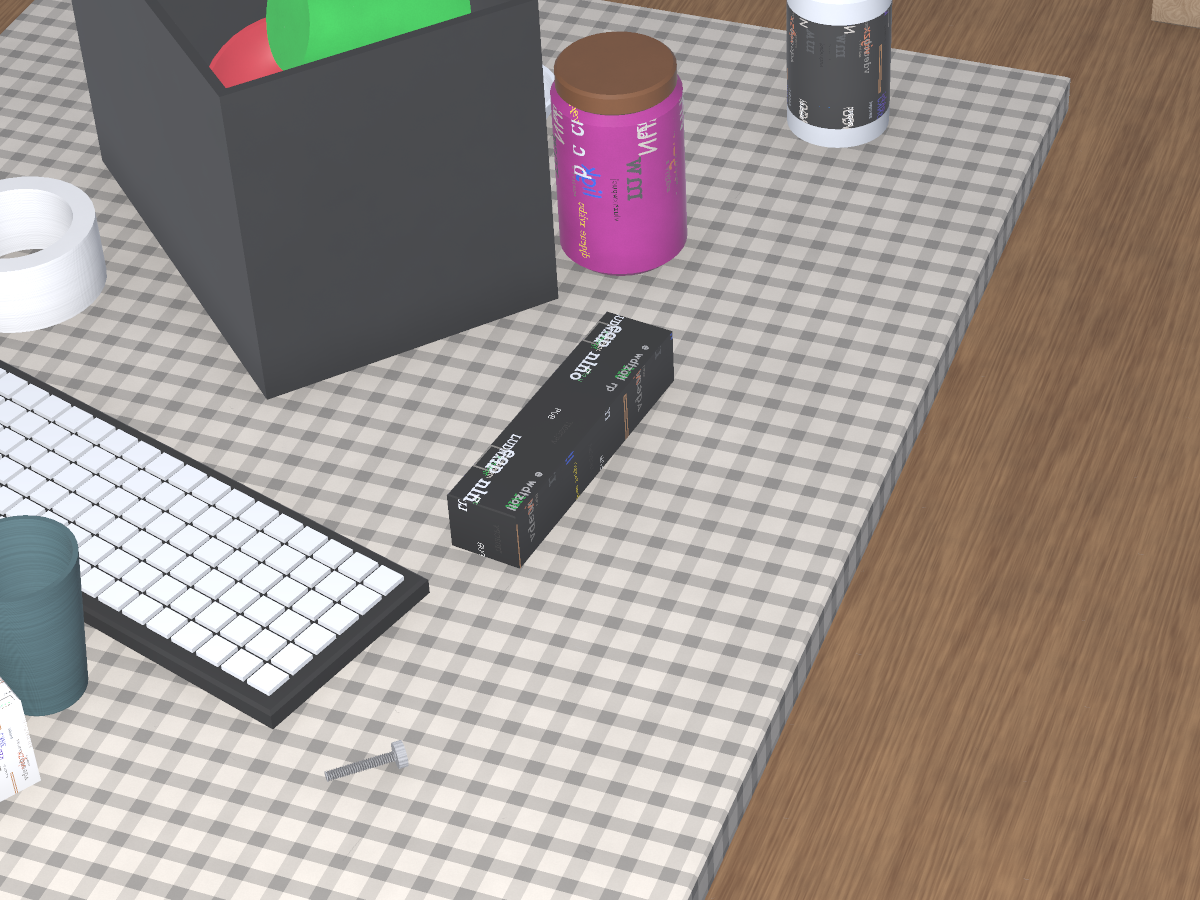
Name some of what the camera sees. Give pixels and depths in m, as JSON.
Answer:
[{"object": "cup", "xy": [42, 616], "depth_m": 1.464}, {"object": "keyboard", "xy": [195, 556], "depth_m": 1.588}]

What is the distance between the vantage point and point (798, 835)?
2.50 m

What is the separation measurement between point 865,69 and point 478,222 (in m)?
0.31

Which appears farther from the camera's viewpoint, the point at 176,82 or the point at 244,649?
the point at 176,82

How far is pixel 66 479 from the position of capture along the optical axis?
5.384 ft

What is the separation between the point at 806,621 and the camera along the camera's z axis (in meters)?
1.55

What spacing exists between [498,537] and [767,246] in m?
0.34

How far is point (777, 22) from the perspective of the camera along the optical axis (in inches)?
139.05

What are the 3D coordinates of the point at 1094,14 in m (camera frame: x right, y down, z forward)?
(0.620, -0.546, 3.513)

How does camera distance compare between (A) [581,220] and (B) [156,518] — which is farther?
(A) [581,220]

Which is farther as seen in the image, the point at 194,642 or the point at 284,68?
the point at 284,68

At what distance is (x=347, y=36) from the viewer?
5.393 feet

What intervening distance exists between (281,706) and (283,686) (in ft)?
0.04

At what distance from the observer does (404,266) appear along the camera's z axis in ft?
5.60

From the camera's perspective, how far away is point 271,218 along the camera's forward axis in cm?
163.9

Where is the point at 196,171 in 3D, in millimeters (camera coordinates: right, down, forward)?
(-242, -167, 1683)

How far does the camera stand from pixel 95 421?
1.68 m

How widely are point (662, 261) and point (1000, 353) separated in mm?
1275
